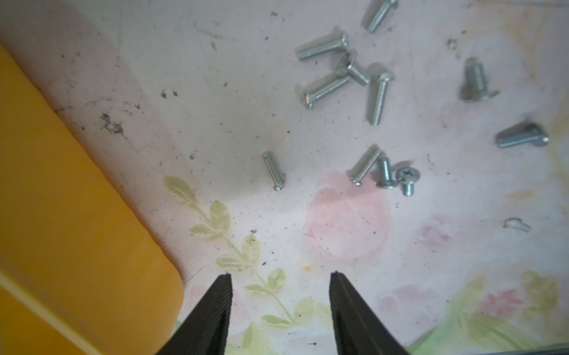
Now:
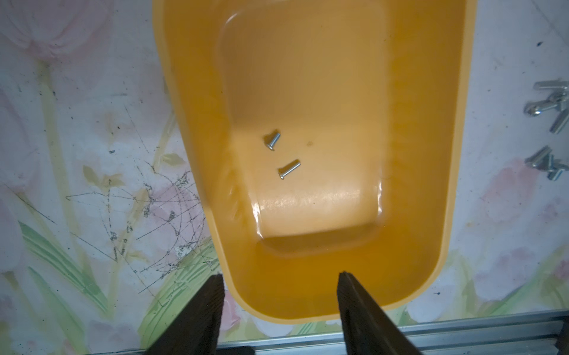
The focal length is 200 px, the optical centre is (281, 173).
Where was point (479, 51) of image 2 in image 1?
[166, 31]
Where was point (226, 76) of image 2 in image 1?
out of view
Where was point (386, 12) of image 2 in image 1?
out of view
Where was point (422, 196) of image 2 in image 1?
[110, 291]
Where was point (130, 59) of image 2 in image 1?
out of view
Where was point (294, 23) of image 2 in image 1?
out of view
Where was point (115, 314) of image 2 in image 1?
out of view
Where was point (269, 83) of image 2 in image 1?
out of view
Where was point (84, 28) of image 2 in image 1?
out of view
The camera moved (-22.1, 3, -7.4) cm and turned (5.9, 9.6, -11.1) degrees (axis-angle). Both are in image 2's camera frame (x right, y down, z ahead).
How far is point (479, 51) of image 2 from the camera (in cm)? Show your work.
Match in image 1: (166, 31)
Lens distortion: small, but non-square pixels can throw off triangulation
Depth by eye: about 16.5 cm
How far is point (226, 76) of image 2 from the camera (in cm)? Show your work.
Match in image 1: out of view, so can't triangulate
Depth by eye: about 16.3 cm
